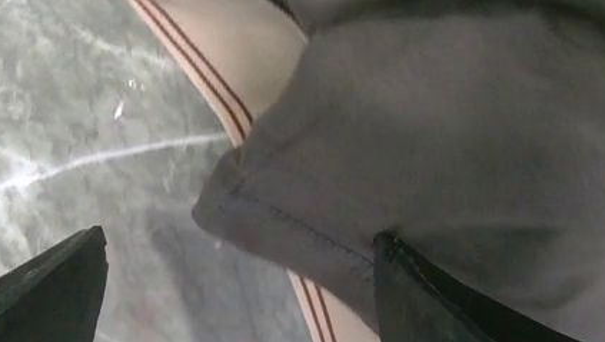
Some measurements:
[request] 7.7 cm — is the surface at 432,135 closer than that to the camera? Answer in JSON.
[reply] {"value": false}
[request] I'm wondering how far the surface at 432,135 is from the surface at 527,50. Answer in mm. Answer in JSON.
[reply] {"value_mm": 25}
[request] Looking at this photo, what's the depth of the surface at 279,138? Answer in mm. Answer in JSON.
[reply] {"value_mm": 140}
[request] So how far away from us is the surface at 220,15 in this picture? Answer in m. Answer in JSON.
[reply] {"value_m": 0.137}
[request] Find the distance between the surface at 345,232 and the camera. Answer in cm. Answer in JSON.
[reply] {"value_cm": 15.4}
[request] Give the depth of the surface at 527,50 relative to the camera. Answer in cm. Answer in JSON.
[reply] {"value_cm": 12.9}
